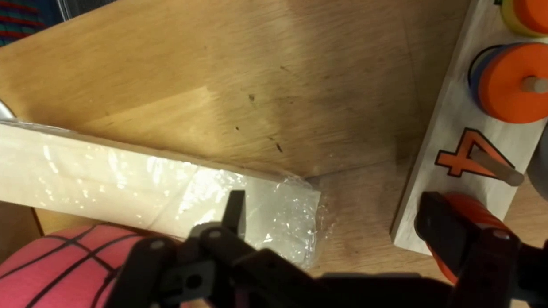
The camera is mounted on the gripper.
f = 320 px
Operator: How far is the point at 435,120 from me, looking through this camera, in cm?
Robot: About 17.6 cm.
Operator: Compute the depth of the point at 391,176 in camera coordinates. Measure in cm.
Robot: About 20.4 cm.
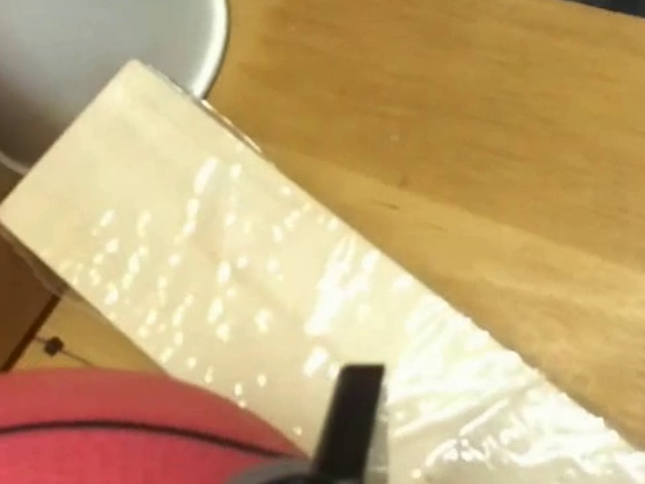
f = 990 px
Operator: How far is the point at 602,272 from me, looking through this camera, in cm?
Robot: About 23.2 cm.
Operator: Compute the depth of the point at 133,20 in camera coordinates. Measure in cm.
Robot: About 28.2 cm.
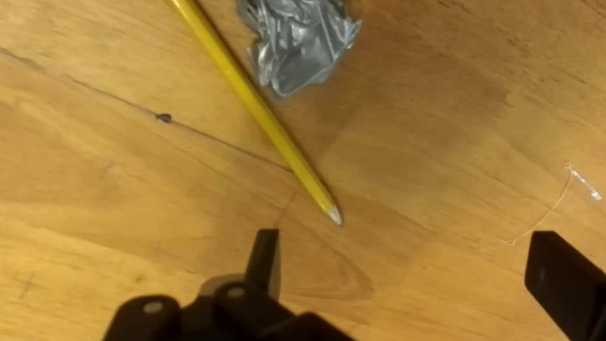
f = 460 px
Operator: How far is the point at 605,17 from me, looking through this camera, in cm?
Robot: About 19.5 cm.
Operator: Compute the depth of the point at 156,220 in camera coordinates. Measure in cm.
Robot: About 22.3 cm.
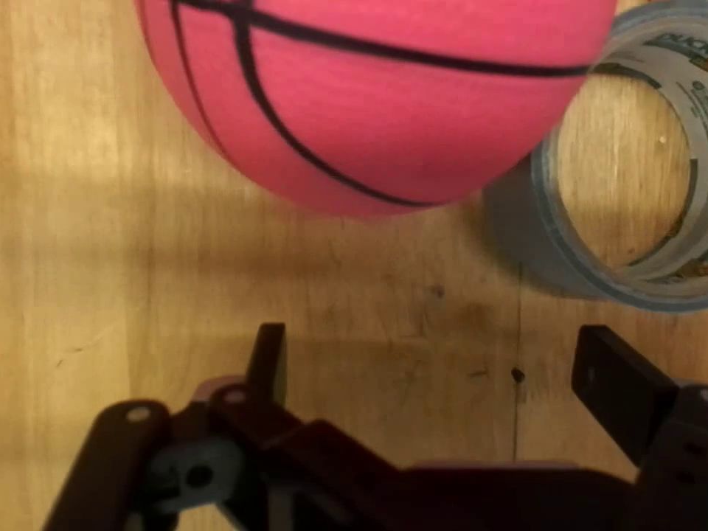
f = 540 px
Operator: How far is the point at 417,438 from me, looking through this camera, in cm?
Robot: About 21.7 cm.
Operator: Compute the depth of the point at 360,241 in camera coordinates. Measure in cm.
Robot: About 20.8 cm.
